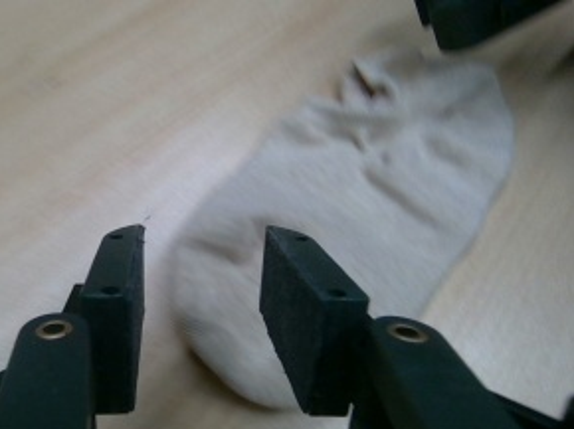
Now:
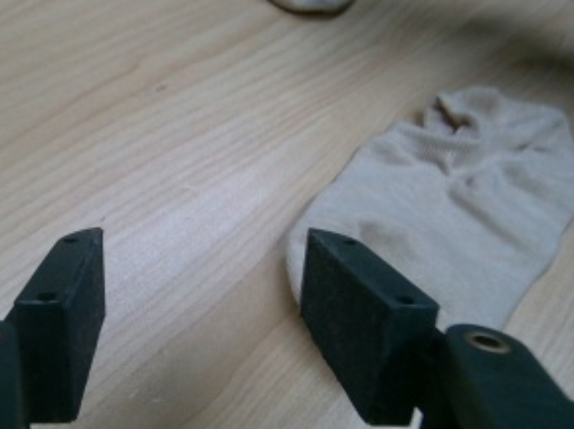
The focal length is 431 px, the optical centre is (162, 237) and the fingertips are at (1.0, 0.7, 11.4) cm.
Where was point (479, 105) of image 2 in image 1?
[397, 68]
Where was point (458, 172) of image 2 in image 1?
[374, 149]
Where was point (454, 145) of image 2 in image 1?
[366, 119]
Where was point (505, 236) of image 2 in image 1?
[423, 216]
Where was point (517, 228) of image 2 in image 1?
[435, 206]
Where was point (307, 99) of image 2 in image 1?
[218, 80]
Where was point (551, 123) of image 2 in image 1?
[477, 83]
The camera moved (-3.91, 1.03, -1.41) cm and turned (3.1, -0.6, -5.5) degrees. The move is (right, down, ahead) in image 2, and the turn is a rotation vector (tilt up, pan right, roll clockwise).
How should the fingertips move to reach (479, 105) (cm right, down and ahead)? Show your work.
In image 1: (397, 68)
Lens distortion: small
Corrected for the turn = (397, 68) rotated by (-3.1, 0.6, 5.5) degrees = (412, 116)
Shift in x = 412 − 479 = -67 px
Pixels from centre = 412 − 162 = 250 px
Depth = (focal length × move right − pixels from centre × move ahead) ÷ shift = (431 × (-3.91) − 250 × (-1.41)) ÷ (-67) = (-1685.21 − (-352.5)) ÷ (-67) = -1332.71 ÷ (-67) = 19.9 cm
Right of the camera ≈ 14.8 cm
Down from the camera ≈ -6.2 cm
From the fingertips = (right, down, depth) − fingertips = (14.8, -6.2, 19.9) − (1.0, 0.7, 11.4) = (13.8, -6.9, 8.5) cm
Would closing now pinch that exact spot? no
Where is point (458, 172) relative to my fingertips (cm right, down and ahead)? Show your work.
In image 1: (374, 149)
Lens distortion: small
Corrected for the turn = (374, 149) rotated by (-3.1, 0.6, 5.5) degrees = (384, 193)
Shift in x = 384 − 458 = -74 px
Pixels from centre = 384 − 162 = 222 px
Depth = (focal length × move right − pixels from centre × move ahead) ÷ shift = (431 × (-3.91) − 222 × (-1.41)) ÷ (-74) = (-1685.21 − (-313.02)) ÷ (-74) = -1372.19 ÷ (-74) = 18.5 cm
Right of the camera = (x − centre x) × depth ÷ focal length = (458 − 162) × 18.5 ÷ 431 = 12.7 cm
Down from the camera = (y − centre y) × depth ÷ focal length = (172 − 237) × 18.5 ÷ 431 = -2.8 cm
From the fingertips = (right, down, depth) − fingertips = (12.7, -2.8, 18.5) − (1.0, 0.7, 11.4) = (11.7, -3.5, 7.1) cm
Would closing now pinch that exact spot? no
